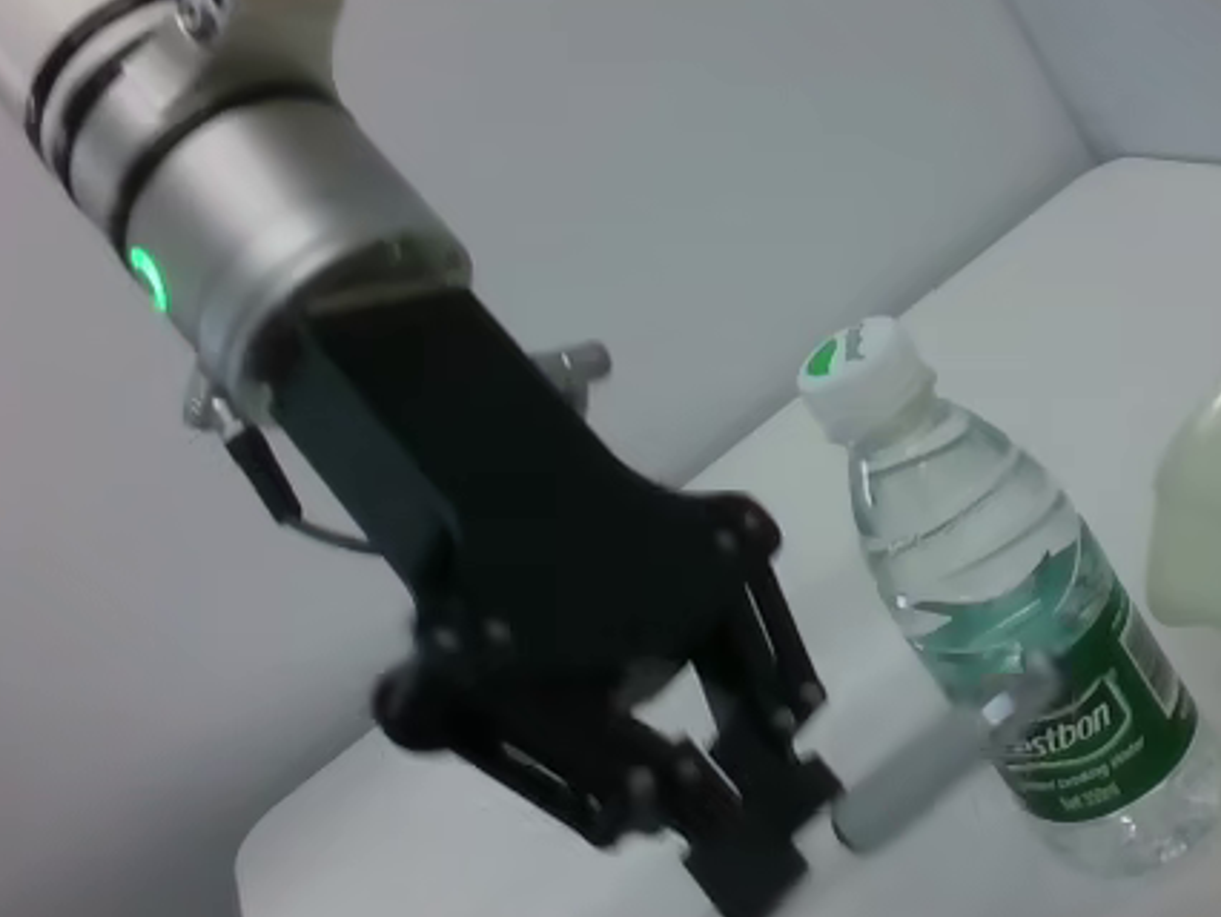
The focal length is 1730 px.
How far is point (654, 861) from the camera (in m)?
0.647
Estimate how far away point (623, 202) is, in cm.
89.8
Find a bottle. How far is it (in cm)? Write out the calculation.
Pixel: (990, 571)
Endpoints: (836, 335), (1174, 857)
Apparent size = sqrt((1174 - 836)^2 + (857 - 335)^2) = 622 px
True size: about 17.9 cm
Distance from the camera = focal length * true size / apparent size = 1730 * 17.9 / 622 = 49.8 cm
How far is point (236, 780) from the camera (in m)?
0.893
